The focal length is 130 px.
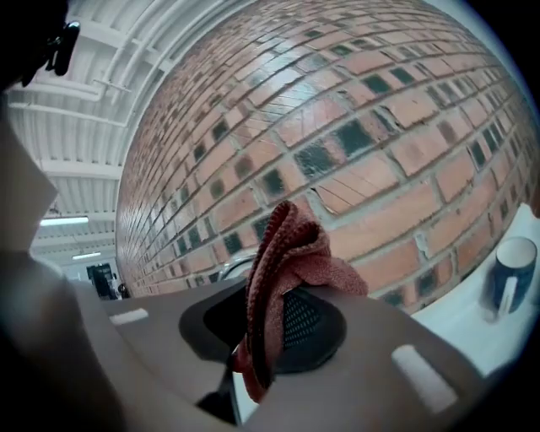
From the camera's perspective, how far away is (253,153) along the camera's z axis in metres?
0.215

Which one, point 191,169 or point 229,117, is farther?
point 191,169

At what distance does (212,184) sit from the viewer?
0.260 metres

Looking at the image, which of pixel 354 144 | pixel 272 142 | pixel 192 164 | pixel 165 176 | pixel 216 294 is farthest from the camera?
pixel 165 176

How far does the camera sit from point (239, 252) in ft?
0.780

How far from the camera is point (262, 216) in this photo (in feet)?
0.698

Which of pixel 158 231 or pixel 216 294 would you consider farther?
pixel 158 231

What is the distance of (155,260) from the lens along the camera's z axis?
1.484ft

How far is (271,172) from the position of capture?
7.99 inches

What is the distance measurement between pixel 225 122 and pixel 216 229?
0.239 meters

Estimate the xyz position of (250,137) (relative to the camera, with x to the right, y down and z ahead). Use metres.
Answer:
(-0.036, -0.144, 0.216)

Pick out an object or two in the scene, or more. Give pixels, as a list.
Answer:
- white ribbed ceiling (85,76)

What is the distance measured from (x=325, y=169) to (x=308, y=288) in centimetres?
15.5

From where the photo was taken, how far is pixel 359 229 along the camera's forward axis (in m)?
0.153

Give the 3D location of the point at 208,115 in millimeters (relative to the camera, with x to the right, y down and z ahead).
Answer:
(-157, -257, 264)

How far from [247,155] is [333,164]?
147 millimetres

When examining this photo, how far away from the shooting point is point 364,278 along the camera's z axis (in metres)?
0.149

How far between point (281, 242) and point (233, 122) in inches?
10.77
